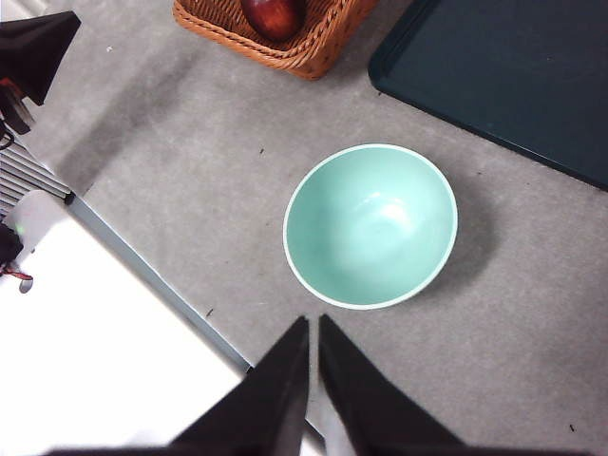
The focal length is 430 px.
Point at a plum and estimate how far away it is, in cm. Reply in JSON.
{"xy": [275, 14], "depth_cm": 40.2}
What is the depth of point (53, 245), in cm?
46.5
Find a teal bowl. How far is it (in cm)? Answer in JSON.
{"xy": [370, 224], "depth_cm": 34.4}
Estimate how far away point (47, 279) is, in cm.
45.0
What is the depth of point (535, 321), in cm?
28.4
